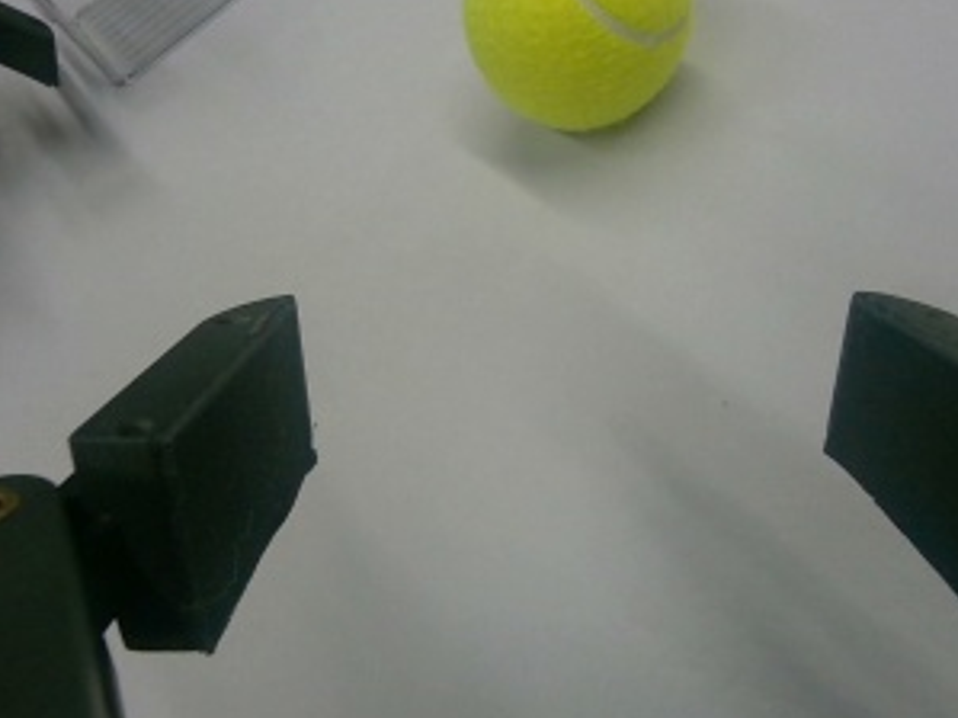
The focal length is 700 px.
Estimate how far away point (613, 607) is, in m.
0.148
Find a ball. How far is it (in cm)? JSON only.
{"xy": [581, 40], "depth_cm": 17.9}
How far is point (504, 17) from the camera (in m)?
0.183
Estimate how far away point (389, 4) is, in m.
0.297
